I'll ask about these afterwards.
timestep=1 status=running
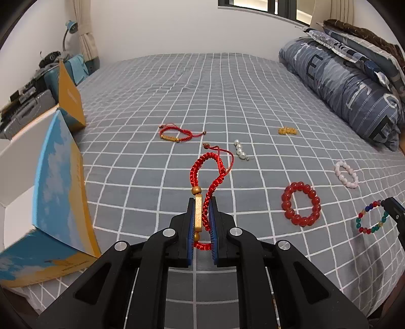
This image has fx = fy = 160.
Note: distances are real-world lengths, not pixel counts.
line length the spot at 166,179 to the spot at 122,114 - 0.301 m
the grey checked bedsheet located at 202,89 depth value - 0.529 m
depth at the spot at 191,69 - 0.722 m
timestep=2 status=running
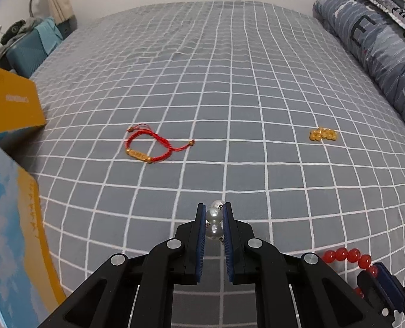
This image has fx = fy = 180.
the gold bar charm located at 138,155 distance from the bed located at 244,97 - 0.197 m
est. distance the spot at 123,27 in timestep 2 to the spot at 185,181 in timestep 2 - 0.796 m
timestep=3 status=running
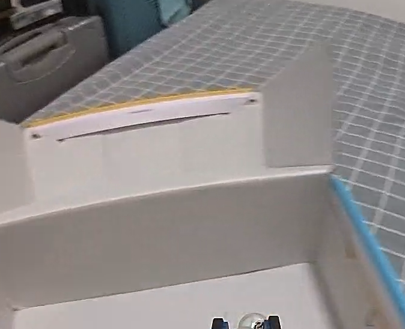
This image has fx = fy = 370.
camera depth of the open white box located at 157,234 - 0.308 m
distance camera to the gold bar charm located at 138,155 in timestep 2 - 0.223 m
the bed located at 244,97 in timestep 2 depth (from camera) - 0.293 m
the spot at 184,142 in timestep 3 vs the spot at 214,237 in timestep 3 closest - the spot at 214,237 in timestep 3
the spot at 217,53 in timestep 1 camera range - 0.852 m
